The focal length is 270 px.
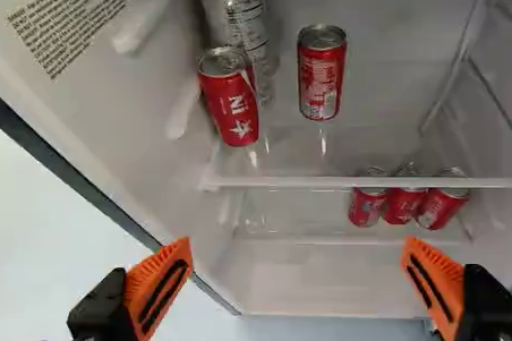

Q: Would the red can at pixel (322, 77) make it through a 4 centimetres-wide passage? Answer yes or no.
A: no
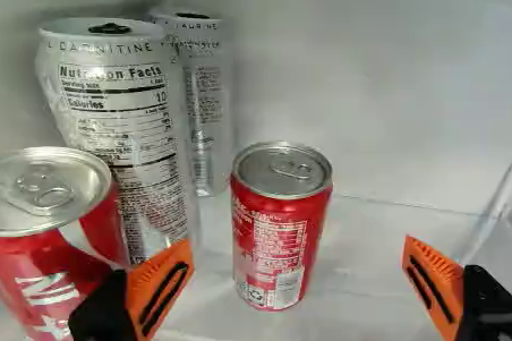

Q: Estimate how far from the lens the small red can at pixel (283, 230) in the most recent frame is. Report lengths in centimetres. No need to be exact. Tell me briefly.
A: 14 centimetres.
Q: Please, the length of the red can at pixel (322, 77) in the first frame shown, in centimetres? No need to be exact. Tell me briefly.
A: I'd put the red can at pixel (322, 77) in the first frame shown at 11 centimetres.
